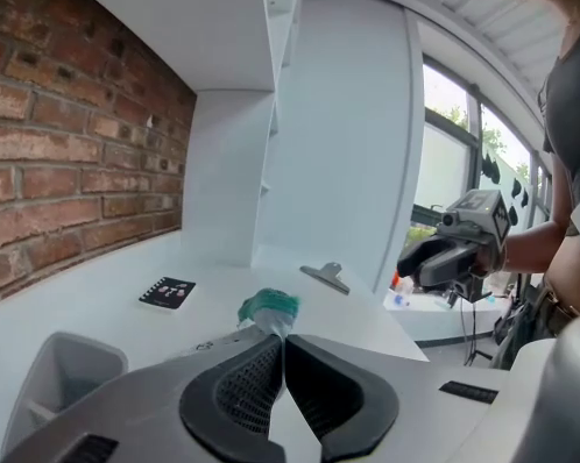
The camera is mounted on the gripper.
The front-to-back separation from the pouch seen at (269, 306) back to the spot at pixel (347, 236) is 82.2 cm.
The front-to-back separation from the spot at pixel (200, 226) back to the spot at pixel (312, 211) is 38.9 cm.
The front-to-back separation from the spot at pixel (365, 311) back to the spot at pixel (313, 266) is 25.6 cm.
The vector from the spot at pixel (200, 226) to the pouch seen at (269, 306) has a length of 44.6 cm.
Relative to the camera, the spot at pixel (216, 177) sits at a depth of 45.7 cm.
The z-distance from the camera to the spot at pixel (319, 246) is 91.1 cm.
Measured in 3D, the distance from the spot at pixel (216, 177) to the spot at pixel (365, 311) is 51.2 cm.
